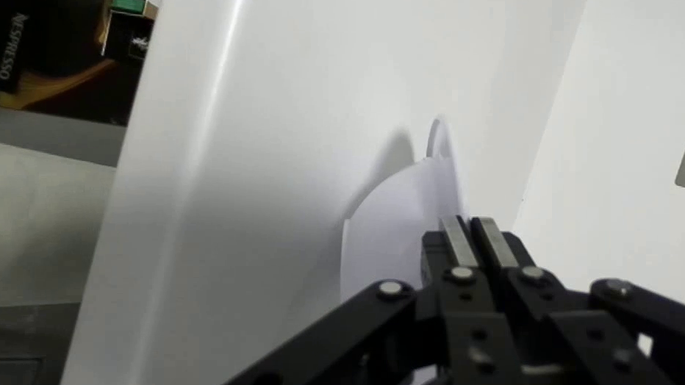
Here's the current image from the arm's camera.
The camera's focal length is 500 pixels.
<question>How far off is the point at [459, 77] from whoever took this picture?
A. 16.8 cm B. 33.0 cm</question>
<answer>B</answer>
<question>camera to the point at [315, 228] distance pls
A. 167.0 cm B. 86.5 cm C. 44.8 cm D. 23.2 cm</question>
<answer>D</answer>
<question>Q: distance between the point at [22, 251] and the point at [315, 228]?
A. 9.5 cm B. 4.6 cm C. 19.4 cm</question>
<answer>C</answer>
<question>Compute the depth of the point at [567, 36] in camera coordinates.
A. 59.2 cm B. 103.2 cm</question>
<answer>A</answer>
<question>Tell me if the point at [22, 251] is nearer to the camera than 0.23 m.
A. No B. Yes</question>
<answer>A</answer>
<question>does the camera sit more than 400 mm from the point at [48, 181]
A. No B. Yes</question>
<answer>A</answer>
